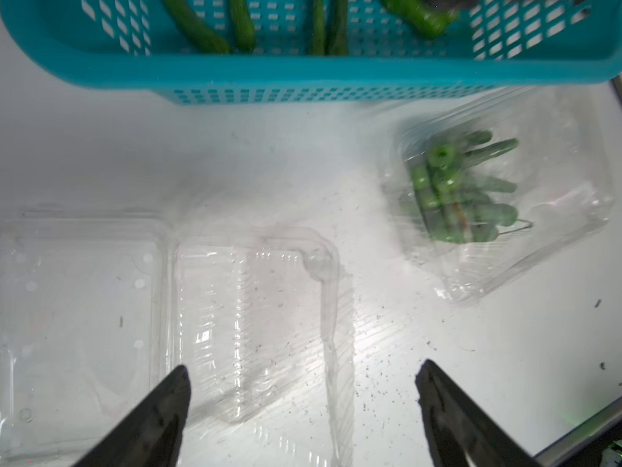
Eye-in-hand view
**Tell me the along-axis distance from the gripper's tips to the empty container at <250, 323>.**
0.101 m

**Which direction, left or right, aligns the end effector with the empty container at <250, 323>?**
Left

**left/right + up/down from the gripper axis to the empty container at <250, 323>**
Left 0.041 m, then down 0.078 m

